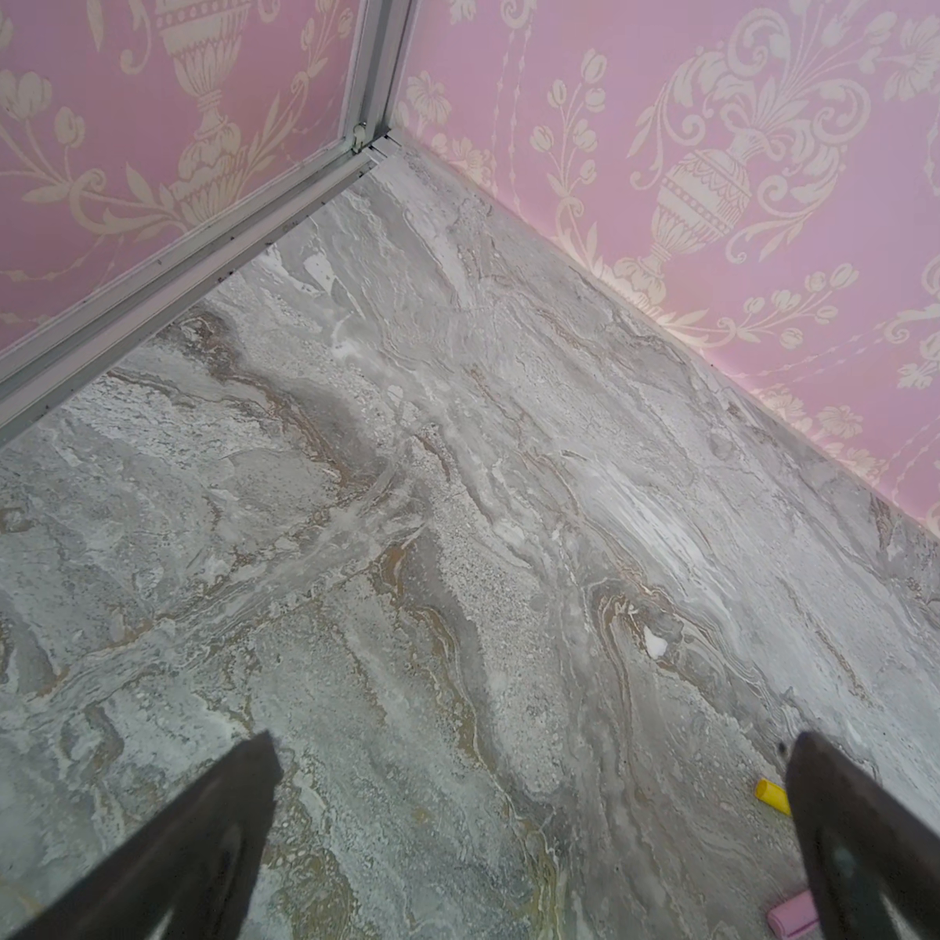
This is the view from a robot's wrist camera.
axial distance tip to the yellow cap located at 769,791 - 0.16 metres
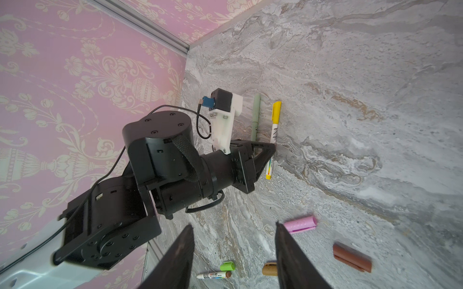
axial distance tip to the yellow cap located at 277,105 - 0.25 metres
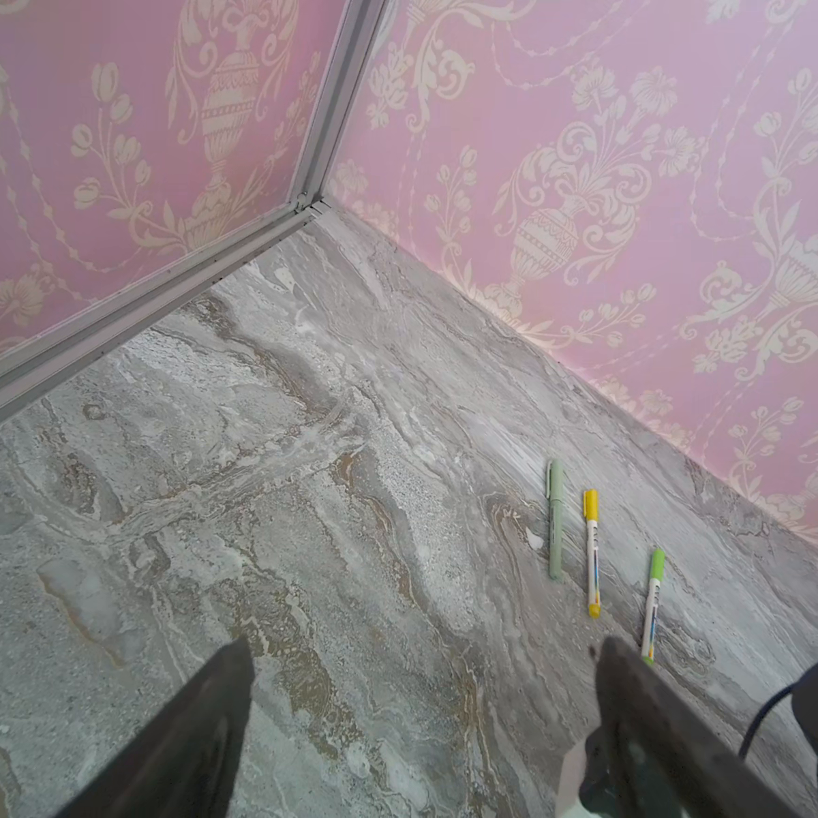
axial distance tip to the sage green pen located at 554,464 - 0.36 metres
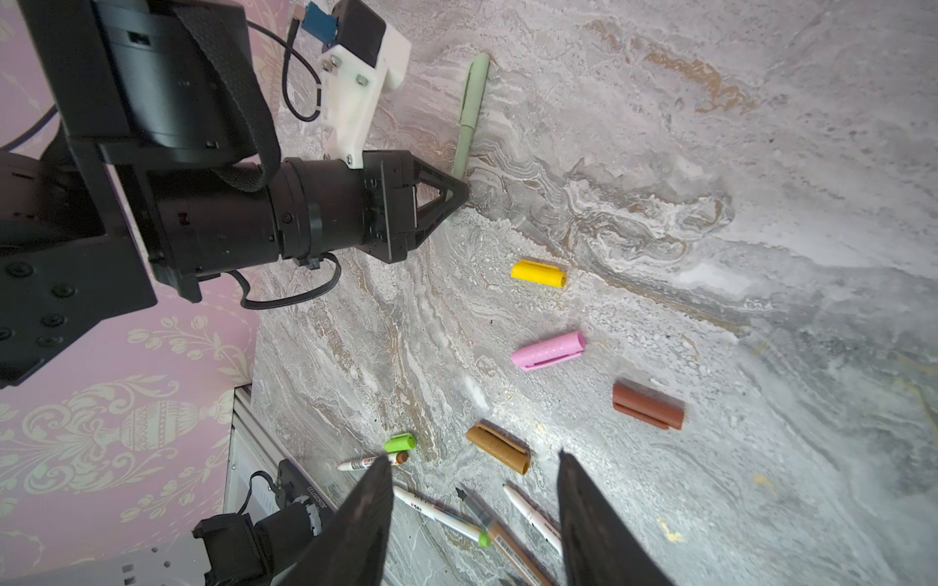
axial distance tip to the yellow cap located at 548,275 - 0.16 metres
